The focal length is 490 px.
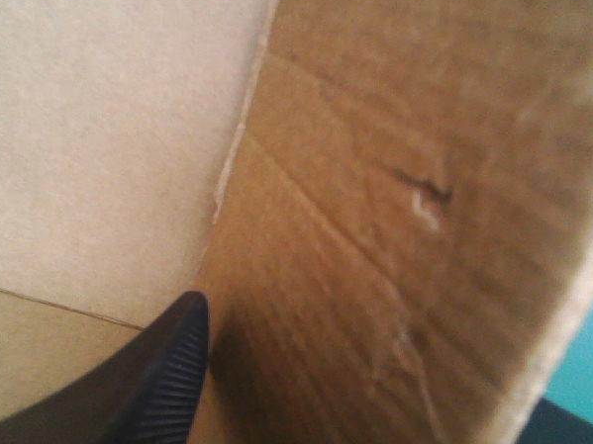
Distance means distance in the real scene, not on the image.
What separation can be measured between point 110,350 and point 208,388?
62mm

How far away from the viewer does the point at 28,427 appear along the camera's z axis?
0.07 m

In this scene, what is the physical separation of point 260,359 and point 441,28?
72mm

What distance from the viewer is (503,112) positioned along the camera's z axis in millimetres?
59

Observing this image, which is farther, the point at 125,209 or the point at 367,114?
the point at 125,209

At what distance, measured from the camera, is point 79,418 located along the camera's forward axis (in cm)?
6.9

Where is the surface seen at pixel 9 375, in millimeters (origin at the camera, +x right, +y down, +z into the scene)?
(-102, 54, 177)

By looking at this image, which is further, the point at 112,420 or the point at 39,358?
the point at 39,358

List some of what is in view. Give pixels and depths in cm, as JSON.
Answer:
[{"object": "cover", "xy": [373, 183], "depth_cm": 7.8}]

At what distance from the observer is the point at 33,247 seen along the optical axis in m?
0.16

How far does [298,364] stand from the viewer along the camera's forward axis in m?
0.09

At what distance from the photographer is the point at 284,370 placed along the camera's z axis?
9.5 cm

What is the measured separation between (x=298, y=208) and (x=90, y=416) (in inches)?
2.01

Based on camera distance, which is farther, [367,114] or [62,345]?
[62,345]

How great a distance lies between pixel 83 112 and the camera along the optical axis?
0.15m

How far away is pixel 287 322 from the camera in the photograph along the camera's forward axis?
0.10 metres

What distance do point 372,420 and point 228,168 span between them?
94mm

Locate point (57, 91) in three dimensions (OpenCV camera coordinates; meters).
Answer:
(-0.071, -0.039, 0.145)
